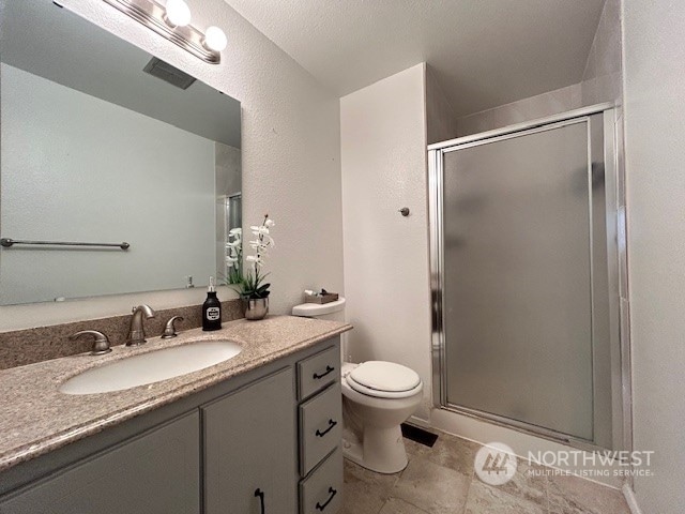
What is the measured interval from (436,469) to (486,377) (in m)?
0.60

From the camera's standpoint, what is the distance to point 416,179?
5.96 feet

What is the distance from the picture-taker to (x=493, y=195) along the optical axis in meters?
1.63

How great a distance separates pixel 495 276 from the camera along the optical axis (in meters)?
1.62

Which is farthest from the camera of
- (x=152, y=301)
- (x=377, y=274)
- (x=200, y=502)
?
(x=377, y=274)

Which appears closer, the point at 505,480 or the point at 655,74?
the point at 655,74

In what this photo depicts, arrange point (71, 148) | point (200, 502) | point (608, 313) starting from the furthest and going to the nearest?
point (608, 313), point (71, 148), point (200, 502)

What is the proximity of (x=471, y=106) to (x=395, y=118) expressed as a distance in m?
1.01

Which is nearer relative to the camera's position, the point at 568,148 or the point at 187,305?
the point at 187,305

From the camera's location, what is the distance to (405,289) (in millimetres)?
1861

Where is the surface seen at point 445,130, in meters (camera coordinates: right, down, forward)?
(0.88, -1.08, 2.28)

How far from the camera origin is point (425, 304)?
1.78 m

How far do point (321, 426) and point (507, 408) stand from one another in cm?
123

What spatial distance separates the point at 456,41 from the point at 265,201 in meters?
1.51

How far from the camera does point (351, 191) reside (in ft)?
6.88

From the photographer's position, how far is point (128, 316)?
3.14ft

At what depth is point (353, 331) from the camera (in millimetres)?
2053

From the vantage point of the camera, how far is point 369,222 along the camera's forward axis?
79.2 inches

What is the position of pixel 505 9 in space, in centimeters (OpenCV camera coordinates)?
(86, -130, 140)

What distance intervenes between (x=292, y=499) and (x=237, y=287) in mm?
874

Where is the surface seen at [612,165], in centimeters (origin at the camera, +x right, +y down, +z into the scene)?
(132, -45, 130)

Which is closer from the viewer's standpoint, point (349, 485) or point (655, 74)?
point (655, 74)

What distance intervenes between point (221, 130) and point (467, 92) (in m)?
1.99
